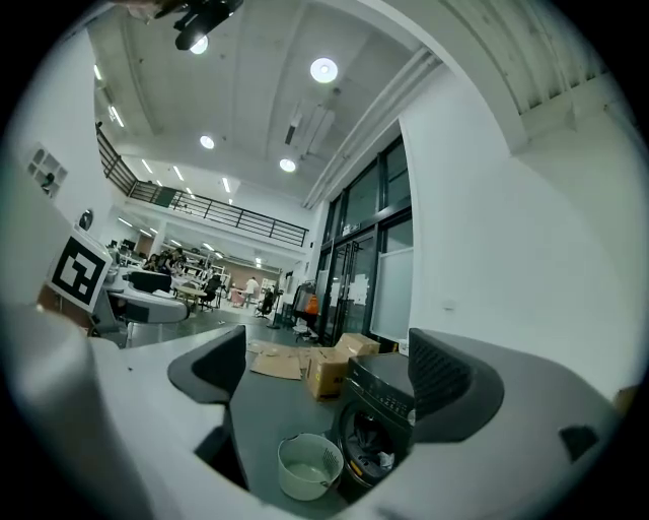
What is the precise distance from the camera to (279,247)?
5323 mm

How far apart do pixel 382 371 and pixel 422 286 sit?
0.97m

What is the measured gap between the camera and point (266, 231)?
534.6 cm

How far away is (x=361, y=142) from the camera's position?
3.23 m

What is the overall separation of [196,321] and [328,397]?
3.05m

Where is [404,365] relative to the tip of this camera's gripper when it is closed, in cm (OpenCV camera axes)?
(42.4, 51.8, 54.7)

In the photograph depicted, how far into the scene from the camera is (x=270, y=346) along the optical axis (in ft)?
8.34

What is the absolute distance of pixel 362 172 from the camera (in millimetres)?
3801

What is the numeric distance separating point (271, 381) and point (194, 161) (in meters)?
7.39

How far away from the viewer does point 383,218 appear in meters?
2.38

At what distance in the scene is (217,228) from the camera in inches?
178.56

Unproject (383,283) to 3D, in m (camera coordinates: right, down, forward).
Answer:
(0.881, 0.411, 2.183)

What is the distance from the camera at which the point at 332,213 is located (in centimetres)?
513.2

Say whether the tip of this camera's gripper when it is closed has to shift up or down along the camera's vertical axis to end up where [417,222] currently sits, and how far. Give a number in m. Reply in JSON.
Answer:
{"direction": "up", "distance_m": 0.413}

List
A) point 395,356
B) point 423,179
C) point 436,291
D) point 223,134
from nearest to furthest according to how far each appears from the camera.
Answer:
point 395,356 < point 436,291 < point 423,179 < point 223,134

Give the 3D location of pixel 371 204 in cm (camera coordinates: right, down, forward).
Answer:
(101.3, -111.4, 314.0)

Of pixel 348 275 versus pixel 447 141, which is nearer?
pixel 447 141

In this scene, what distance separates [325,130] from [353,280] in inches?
153.41

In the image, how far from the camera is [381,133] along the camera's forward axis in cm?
264.5

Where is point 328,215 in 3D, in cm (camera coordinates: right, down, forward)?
(11.8, -141.4, 525.0)

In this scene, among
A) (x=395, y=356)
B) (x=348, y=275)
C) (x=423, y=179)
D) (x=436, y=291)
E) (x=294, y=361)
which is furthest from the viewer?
(x=348, y=275)

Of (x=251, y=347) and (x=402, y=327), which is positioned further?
(x=251, y=347)

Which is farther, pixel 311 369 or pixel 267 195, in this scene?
pixel 267 195

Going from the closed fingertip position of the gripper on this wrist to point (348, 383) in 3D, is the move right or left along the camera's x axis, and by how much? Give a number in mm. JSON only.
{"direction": "right", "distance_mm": 132}

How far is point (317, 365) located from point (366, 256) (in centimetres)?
192.0

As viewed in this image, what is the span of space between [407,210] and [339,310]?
2.14 m

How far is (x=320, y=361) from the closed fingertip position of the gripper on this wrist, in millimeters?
1676
